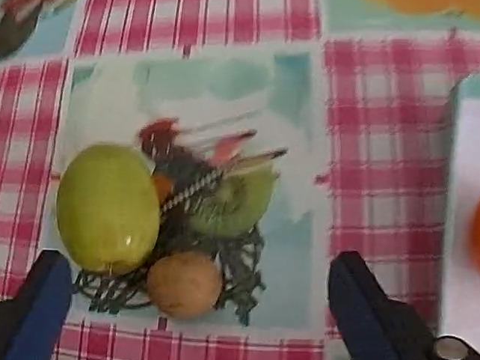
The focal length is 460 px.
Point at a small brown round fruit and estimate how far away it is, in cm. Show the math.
Location: (184, 284)
Opposite edges: (147, 285), (221, 285)
Size in pixels = 221 − 147 = 74 px
True size ≈ 2.6 cm
Distance from the camera = focal length × true size ÷ size in pixels = 460 × 2.6 ÷ 74 = 16.2 cm
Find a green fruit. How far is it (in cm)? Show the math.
Location: (109, 209)
Opposite edges: (108, 144), (108, 272)
Size in pixels = 272 − 144 = 128 px
True size ≈ 4.7 cm
Distance from the camera = focal length × true size ÷ size in pixels = 460 × 4.7 ÷ 128 = 16.9 cm
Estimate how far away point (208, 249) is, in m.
0.176
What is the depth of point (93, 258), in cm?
15.6
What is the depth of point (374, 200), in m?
0.168
